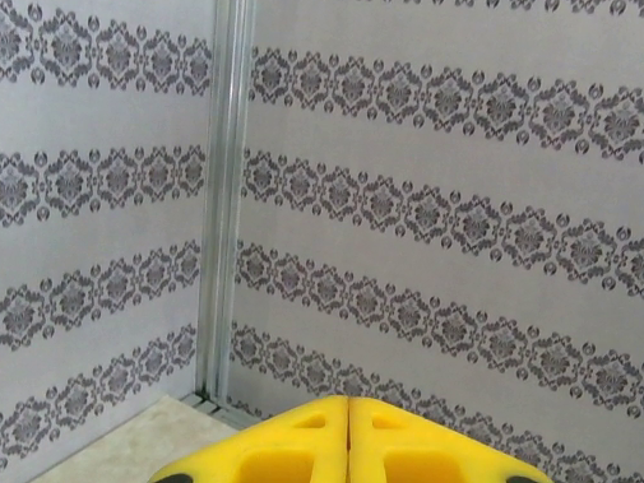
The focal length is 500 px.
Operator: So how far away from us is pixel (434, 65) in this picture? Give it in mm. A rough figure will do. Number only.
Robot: 555
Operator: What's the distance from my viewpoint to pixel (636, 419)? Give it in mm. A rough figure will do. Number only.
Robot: 524
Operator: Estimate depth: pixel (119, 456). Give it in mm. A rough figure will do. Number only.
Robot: 628
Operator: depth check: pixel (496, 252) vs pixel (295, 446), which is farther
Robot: pixel (496, 252)
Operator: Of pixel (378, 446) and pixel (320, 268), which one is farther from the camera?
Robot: pixel (320, 268)
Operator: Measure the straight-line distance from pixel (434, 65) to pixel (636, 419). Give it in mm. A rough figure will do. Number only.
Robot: 448
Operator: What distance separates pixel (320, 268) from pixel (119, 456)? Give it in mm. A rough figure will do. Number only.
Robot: 344
